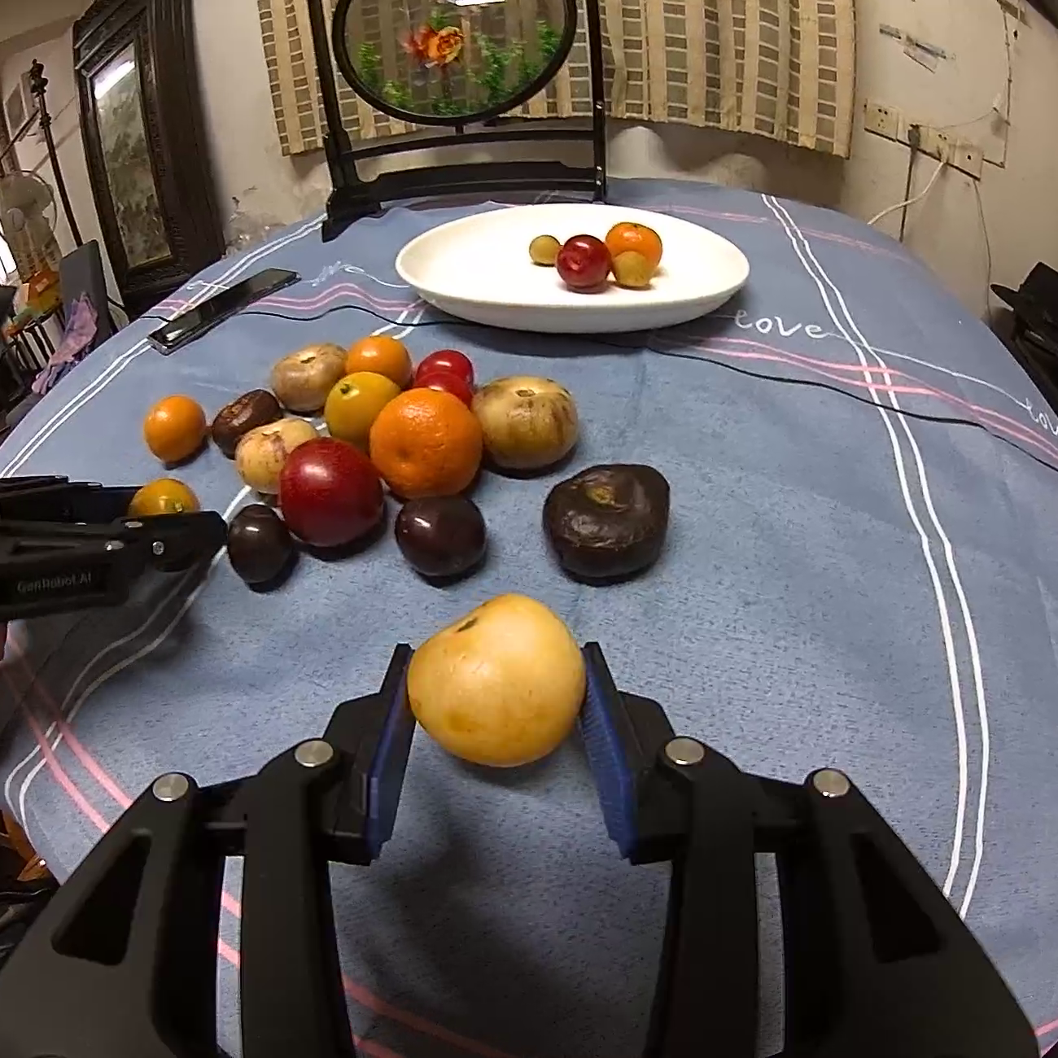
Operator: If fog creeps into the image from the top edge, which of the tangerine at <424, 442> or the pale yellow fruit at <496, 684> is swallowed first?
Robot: The tangerine.
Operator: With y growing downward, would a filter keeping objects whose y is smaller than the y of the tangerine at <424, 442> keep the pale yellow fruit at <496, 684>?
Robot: No.
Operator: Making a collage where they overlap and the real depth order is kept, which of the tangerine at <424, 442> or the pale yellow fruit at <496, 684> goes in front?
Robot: The pale yellow fruit.
